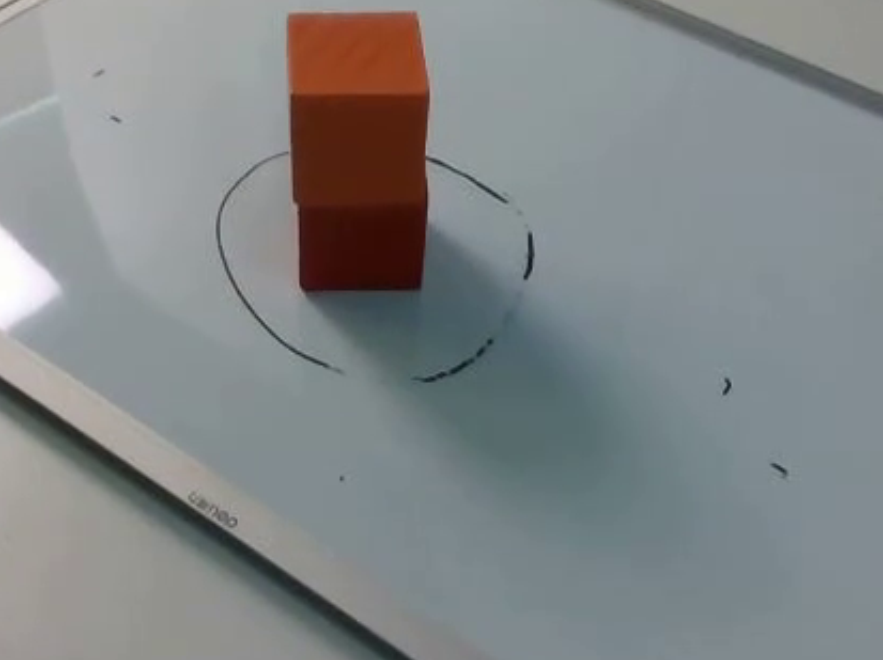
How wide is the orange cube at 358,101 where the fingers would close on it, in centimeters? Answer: 4.8cm
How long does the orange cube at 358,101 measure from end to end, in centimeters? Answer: 7.0cm
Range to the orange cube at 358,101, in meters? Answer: 0.456m
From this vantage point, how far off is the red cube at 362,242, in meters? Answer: 0.509m
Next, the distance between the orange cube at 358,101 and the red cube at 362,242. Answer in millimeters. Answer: 68mm
